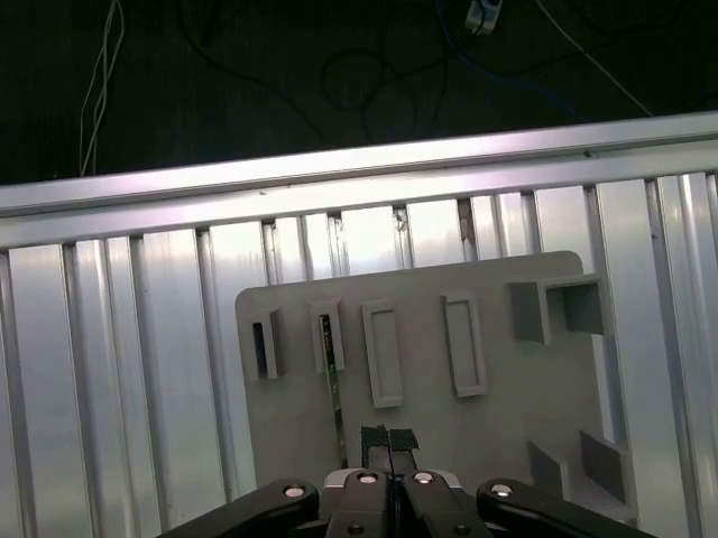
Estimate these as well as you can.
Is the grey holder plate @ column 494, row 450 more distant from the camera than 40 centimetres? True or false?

false

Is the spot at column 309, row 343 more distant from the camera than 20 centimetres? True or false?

true

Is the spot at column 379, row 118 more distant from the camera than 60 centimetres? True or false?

true

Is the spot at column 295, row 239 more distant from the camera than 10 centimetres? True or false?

true

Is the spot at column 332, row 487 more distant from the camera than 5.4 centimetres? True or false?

true

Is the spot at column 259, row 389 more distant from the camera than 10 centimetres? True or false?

true

